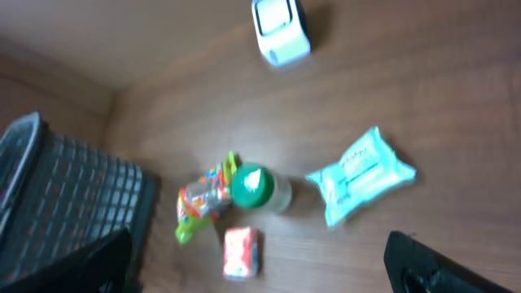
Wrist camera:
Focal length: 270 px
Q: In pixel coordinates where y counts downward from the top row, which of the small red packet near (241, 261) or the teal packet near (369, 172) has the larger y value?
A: The small red packet.
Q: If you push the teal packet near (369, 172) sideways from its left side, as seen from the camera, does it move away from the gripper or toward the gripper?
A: Away from the gripper.
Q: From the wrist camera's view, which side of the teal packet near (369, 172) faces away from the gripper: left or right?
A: Right.
